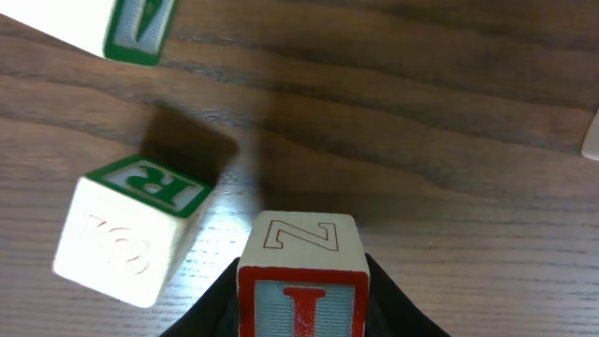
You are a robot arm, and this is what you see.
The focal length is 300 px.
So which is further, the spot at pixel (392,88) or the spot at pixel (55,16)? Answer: spot at pixel (392,88)
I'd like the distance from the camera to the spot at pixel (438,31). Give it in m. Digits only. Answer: 0.096
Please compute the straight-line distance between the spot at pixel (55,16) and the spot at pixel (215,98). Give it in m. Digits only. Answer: 0.045
